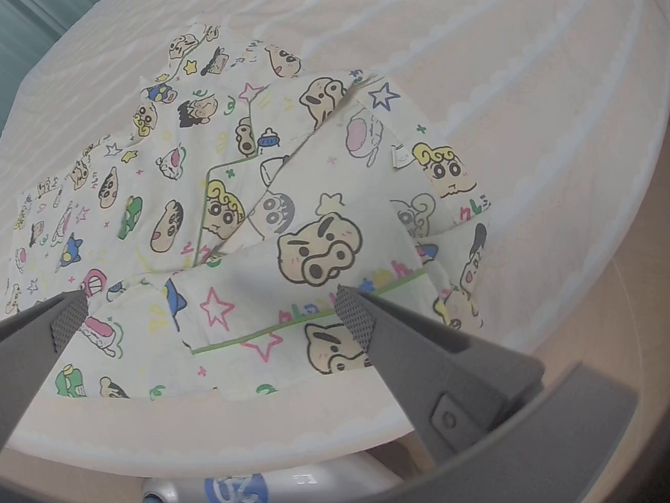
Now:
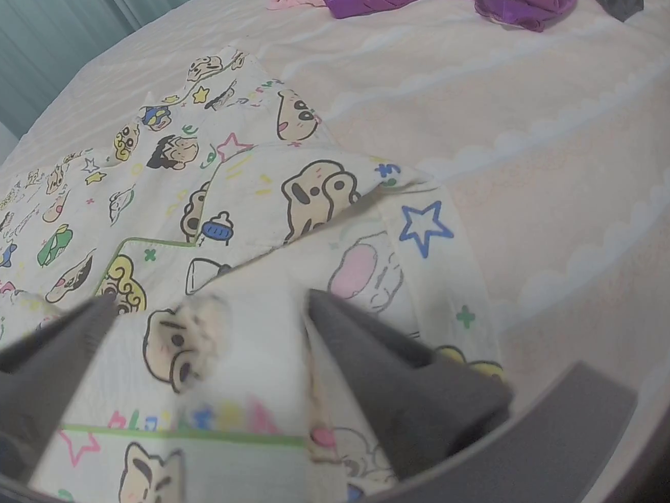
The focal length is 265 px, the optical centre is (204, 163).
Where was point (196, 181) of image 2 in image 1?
[230, 123]
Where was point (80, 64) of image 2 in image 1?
[12, 84]
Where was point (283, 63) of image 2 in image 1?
[250, 27]
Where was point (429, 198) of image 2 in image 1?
[381, 82]
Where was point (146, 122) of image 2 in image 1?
[154, 99]
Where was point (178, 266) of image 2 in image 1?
[252, 172]
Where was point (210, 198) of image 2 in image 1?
[256, 124]
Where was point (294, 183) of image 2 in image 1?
[307, 96]
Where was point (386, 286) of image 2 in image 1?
[376, 132]
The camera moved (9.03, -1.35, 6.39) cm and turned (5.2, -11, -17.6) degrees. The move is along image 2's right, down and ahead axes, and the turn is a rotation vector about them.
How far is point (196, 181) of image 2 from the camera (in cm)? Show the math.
In image 1: (230, 123)
Lens distortion: small
Without the rotation = (230, 123) rotated by (-5.2, 11, 17.6) degrees = (290, 164)
Disparity in x = 290 − 196 = 94 px
Pixels from centre = 290 − 204 = 86 px
Depth = (focal length × move right − pixels from centre × move ahead) ÷ disparity = (265 × 9.03 − 86 × 6.39) ÷ 94 = (2392.95 − 549.54) ÷ 94 = 1843.41 ÷ 94 = 19.6 cm
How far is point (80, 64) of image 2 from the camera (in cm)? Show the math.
In image 1: (12, 84)
Lens distortion: too large to triangulate
Depth by eye ≈ 169.4 cm
